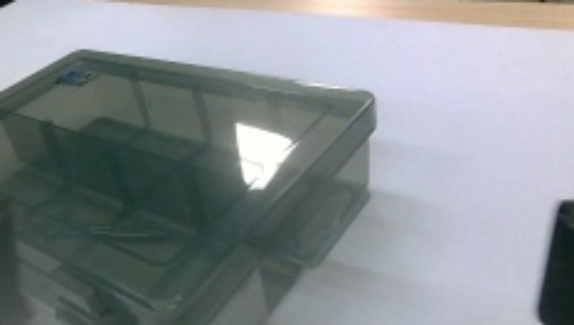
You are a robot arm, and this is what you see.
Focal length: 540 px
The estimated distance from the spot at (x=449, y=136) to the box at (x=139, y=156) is 15.4 cm.
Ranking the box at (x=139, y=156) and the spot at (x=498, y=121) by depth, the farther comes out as the spot at (x=498, y=121).
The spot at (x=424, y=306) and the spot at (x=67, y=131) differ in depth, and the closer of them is the spot at (x=424, y=306).
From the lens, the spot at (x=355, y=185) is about 23.6 cm away.
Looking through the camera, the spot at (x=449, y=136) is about 27.9 cm away.
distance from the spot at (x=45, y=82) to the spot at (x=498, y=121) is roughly 25.2 cm
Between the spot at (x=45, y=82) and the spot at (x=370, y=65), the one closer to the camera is the spot at (x=45, y=82).
